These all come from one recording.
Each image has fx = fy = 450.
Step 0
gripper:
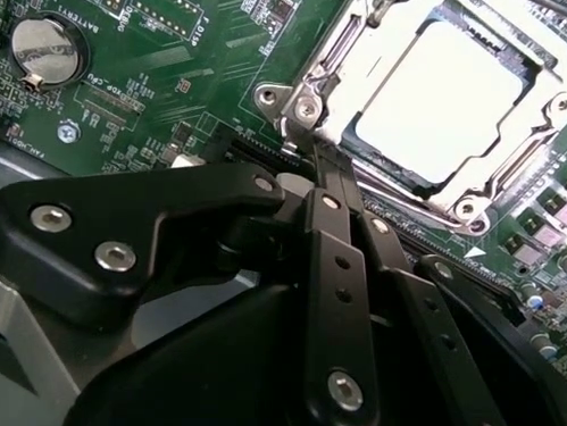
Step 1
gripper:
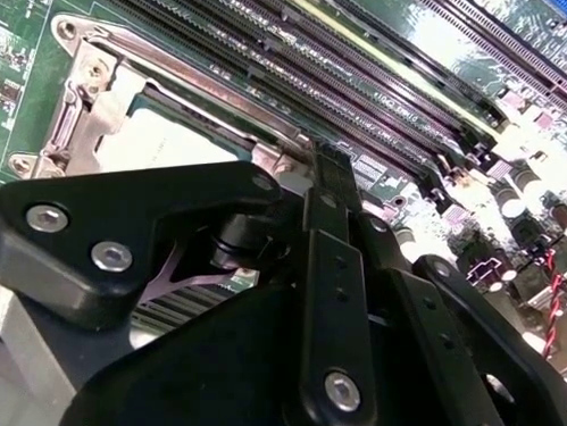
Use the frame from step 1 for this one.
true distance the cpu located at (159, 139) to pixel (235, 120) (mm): 26
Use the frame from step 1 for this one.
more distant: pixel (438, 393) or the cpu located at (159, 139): cpu located at (159, 139)
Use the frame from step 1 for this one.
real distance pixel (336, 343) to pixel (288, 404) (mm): 13
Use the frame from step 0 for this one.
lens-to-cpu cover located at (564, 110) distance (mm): 144
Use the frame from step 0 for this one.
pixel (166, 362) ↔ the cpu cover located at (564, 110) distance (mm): 144
